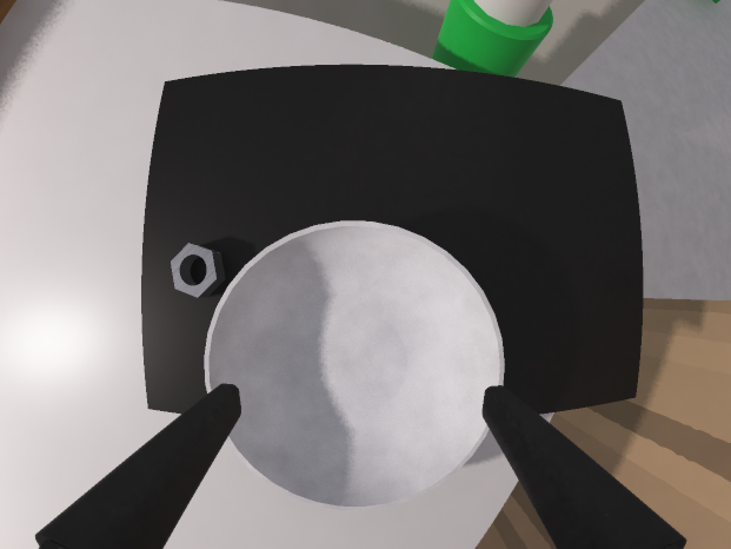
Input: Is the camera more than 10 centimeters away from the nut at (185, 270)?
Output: yes
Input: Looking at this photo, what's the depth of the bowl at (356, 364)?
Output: about 23.7 centimeters
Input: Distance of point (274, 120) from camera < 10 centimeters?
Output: no
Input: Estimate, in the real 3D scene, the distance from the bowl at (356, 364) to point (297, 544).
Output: about 16.5 centimeters
